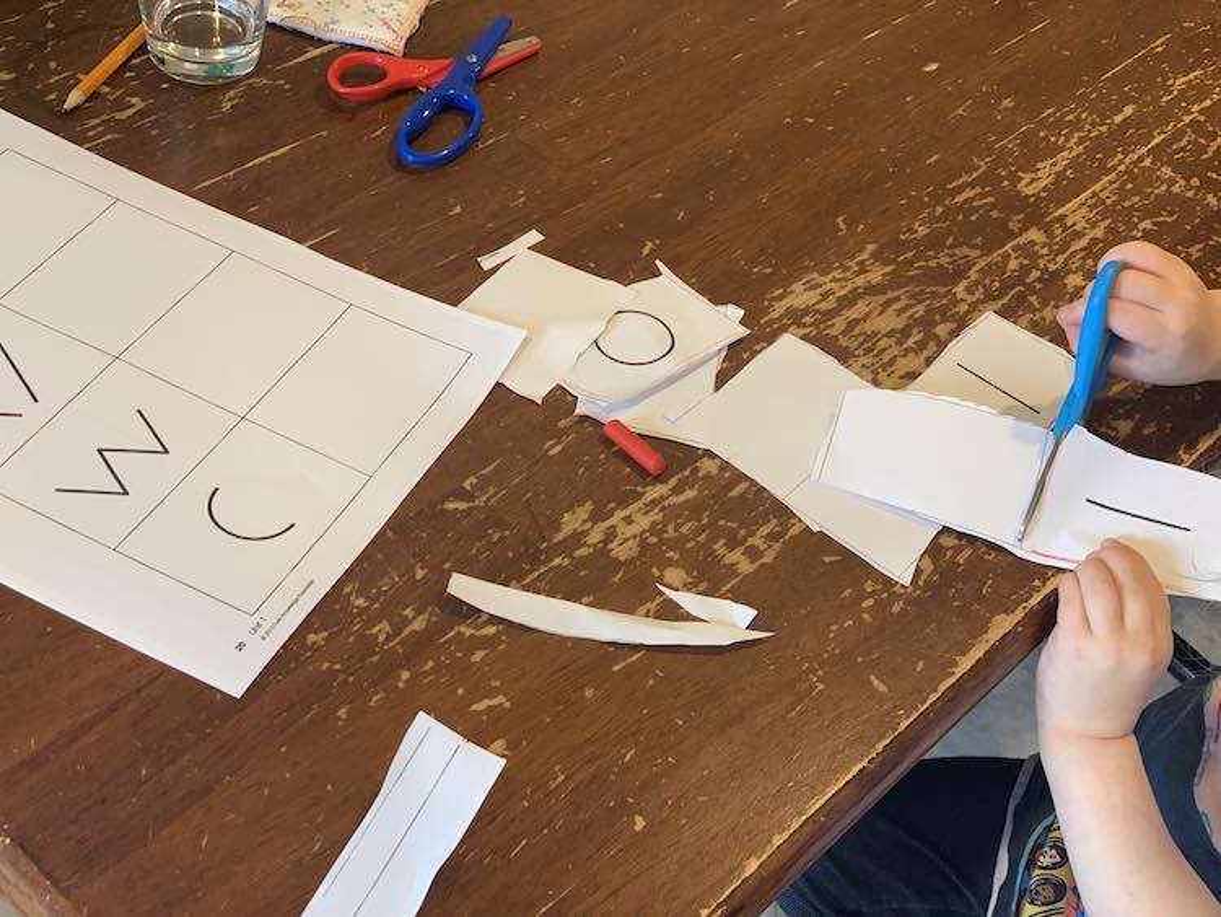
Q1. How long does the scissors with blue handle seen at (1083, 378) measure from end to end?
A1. 13.9 centimetres

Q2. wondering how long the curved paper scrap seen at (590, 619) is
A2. 14.3 centimetres

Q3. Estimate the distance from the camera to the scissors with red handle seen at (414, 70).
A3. 105.4 centimetres

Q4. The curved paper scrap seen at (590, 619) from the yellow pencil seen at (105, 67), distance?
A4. 42.9 centimetres

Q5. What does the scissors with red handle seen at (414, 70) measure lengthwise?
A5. 11.9 centimetres

